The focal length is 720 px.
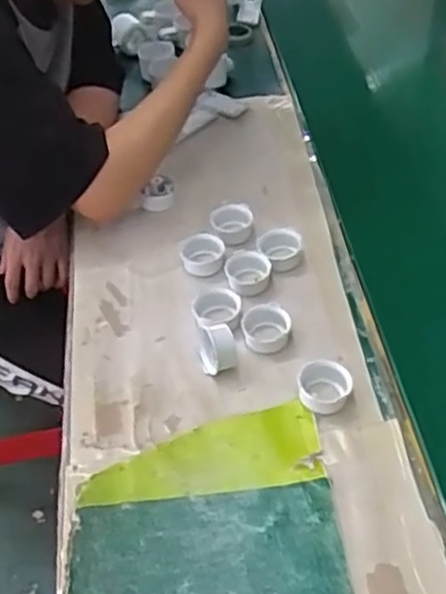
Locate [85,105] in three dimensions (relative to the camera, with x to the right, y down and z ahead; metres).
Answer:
(-0.208, -0.287, 1.094)

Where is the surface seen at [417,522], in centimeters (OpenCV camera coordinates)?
(17.4, 20.1, 63.3)

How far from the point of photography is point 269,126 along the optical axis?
1.099 metres

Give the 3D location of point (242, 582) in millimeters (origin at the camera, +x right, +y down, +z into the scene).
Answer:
(17, 247, 609)

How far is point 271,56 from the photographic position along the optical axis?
48.65 inches

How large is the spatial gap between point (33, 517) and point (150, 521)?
86.0 cm

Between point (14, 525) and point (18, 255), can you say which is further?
point (14, 525)

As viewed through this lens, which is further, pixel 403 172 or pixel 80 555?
pixel 403 172

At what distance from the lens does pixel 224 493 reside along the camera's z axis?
0.667 m

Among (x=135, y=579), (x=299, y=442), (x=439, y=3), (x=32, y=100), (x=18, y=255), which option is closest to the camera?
(x=135, y=579)

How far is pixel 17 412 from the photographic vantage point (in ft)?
5.206

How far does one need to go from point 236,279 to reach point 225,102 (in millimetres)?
402

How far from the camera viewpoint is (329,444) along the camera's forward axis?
697mm

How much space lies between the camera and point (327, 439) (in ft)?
2.304

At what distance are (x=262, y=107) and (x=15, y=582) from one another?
972 mm

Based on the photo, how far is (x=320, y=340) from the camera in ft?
2.620

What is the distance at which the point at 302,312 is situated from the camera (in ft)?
2.705

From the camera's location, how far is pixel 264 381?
2.508 ft

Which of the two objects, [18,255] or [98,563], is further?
[18,255]

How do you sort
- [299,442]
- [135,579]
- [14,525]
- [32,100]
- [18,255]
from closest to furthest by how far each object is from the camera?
[135,579], [299,442], [32,100], [18,255], [14,525]

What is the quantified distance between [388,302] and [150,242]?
2.397ft

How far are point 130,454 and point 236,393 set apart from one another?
13.0cm

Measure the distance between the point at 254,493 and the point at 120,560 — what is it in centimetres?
13.6
